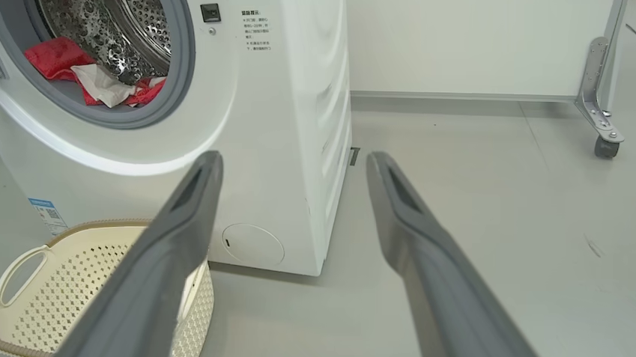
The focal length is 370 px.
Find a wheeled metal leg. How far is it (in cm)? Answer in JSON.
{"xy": [607, 141], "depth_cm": 72.5}
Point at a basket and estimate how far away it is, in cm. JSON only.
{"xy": [28, 319], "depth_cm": 51.4}
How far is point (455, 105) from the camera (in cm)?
104.4
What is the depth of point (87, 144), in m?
0.58
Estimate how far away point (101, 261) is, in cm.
61.9
